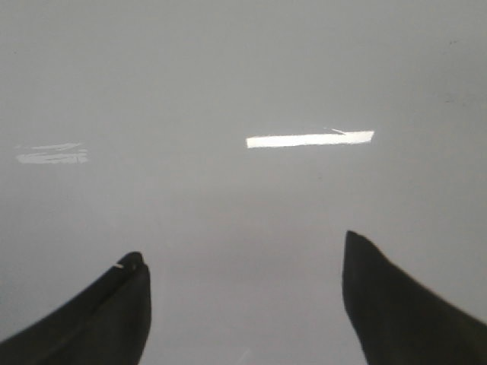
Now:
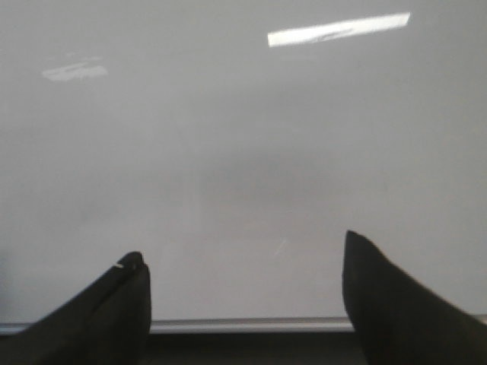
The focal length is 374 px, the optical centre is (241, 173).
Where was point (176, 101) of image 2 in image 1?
[158, 191]
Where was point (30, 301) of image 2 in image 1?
out of view
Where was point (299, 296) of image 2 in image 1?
out of view
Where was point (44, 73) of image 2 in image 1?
[35, 156]
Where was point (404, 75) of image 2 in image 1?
[365, 184]
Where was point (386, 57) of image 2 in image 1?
[349, 167]
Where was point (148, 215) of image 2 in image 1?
hidden
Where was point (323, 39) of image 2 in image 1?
[295, 147]
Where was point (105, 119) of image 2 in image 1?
[86, 203]
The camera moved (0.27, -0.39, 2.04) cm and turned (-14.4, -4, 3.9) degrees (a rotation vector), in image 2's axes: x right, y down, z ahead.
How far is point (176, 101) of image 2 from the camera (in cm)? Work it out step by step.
In image 1: (158, 191)
Lens distortion: small
Corrected for the turn = (158, 191) rotated by (14.4, 4, -3.9) degrees = (182, 101)
Shift in x = 182 - 176 = 6 px, too small to triangulate
Depth by eye ≈ 36.1 cm
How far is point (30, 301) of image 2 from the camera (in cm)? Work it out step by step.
In image 1: out of view, so can't triangulate
Depth by eye ≈ 47.8 cm
